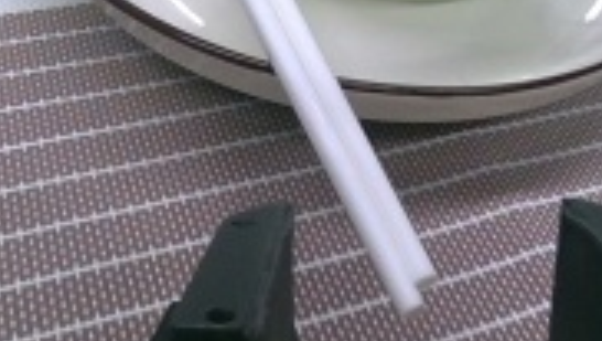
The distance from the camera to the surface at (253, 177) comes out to 17 centimeters.
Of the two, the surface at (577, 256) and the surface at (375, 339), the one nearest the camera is the surface at (577, 256).
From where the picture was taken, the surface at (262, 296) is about 8 centimeters away.
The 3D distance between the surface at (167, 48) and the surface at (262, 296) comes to 9 centimeters.
